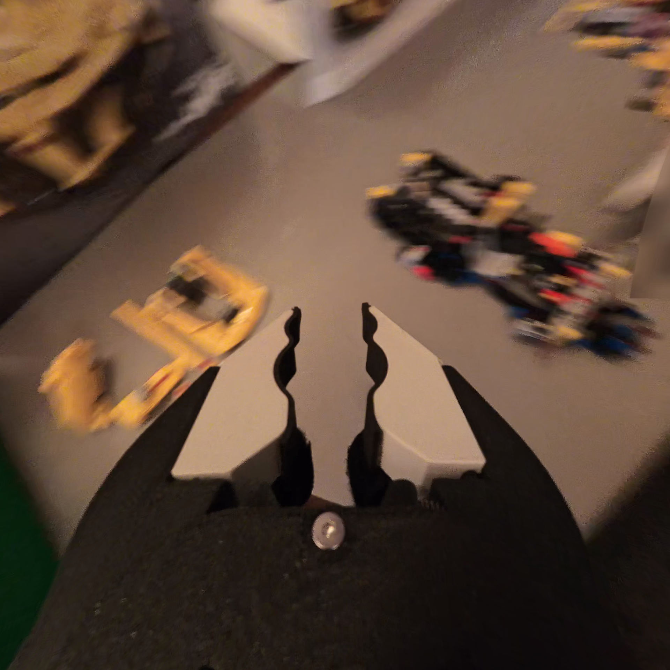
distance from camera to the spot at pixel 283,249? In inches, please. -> 10.7
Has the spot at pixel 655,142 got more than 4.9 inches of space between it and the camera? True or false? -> True.
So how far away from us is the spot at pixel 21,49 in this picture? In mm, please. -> 188
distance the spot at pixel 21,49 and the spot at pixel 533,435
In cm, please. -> 45.2
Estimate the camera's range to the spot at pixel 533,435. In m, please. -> 0.218
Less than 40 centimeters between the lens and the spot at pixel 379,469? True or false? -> True.
